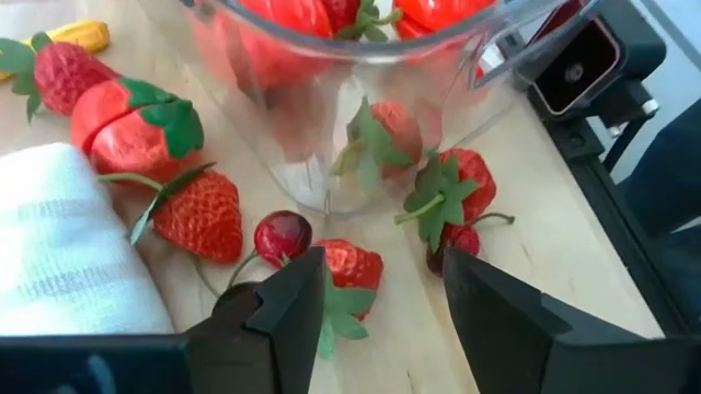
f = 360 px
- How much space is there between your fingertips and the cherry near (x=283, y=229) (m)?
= 0.047
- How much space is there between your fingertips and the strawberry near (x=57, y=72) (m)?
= 0.158
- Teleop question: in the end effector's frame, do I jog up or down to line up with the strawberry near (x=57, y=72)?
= up
